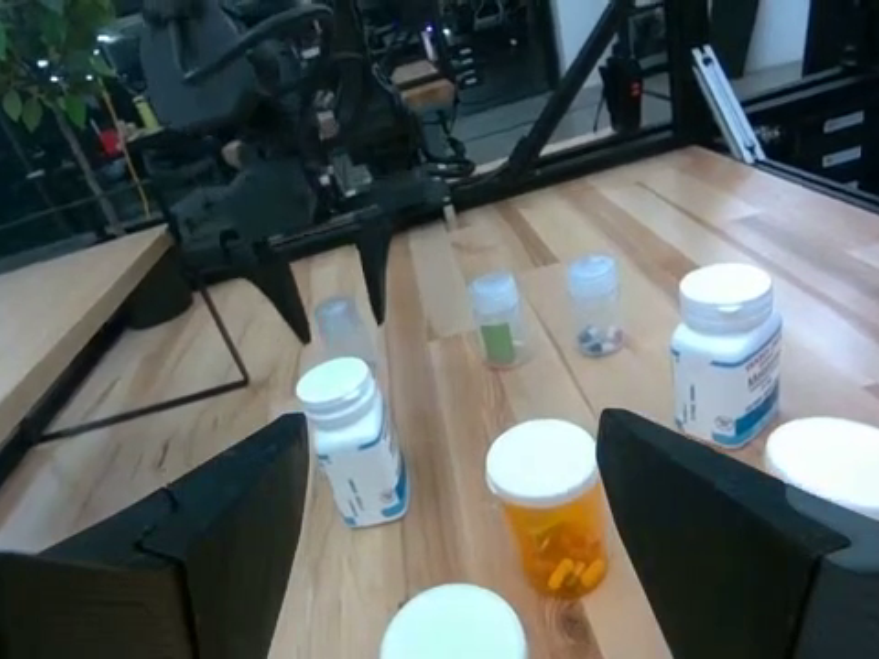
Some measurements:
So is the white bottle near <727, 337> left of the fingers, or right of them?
right

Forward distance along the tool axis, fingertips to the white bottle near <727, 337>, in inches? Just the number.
6.2

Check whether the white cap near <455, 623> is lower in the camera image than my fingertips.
yes

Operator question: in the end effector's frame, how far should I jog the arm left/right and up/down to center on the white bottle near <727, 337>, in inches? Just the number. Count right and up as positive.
5.5, -1.5

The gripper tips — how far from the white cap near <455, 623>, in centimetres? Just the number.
10.2

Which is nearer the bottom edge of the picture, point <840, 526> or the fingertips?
point <840, 526>

